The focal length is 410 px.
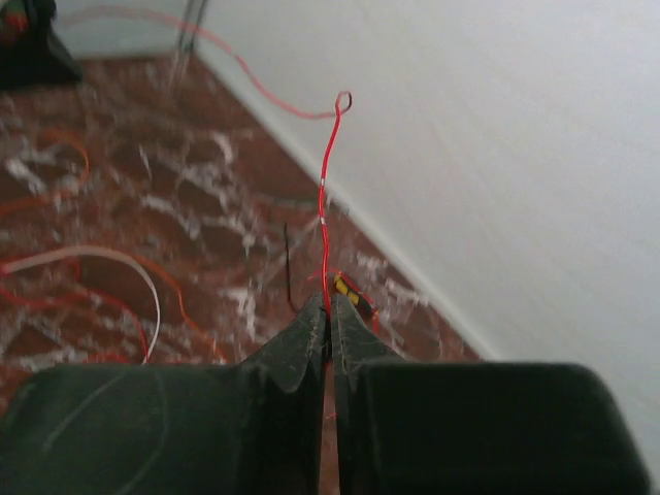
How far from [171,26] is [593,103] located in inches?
29.18

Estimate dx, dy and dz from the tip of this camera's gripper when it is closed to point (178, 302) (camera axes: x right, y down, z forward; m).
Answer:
(-0.176, 0.044, 0.328)

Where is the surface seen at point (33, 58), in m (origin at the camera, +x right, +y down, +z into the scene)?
(-0.175, -0.112, 0.234)

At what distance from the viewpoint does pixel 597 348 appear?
0.616 m

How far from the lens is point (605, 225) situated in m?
0.543

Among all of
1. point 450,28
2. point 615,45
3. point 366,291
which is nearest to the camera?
point 615,45

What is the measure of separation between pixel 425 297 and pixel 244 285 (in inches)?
12.93

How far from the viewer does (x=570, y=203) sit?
55.6cm

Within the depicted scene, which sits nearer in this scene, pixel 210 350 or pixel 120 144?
pixel 210 350

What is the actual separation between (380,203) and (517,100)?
27.2cm

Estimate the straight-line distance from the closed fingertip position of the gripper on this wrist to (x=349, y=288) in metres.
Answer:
0.458

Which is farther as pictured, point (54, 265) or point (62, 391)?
point (54, 265)

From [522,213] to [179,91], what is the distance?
1.962ft

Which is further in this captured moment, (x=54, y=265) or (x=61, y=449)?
(x=54, y=265)

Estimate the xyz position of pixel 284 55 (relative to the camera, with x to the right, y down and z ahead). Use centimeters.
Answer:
(-8.6, -34.4, 70.9)

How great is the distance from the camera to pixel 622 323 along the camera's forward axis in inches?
22.93

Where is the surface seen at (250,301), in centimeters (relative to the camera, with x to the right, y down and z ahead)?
(-10.8, 6.6, 52.7)

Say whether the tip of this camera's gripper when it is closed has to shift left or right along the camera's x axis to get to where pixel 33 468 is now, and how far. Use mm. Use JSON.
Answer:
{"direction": "left", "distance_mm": 16}

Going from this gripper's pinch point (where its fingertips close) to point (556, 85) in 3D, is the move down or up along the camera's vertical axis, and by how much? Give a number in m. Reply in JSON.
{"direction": "up", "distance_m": 0.229}

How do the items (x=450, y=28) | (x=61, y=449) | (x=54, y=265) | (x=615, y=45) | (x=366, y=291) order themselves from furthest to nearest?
(x=366, y=291)
(x=450, y=28)
(x=615, y=45)
(x=54, y=265)
(x=61, y=449)

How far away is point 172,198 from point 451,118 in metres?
0.419

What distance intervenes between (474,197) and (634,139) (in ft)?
0.686

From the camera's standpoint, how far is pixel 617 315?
0.581 meters

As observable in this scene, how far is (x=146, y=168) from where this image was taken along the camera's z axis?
56.7 cm

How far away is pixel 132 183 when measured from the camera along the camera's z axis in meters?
0.541

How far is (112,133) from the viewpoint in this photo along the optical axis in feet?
1.878

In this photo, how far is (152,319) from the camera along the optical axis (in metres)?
0.450
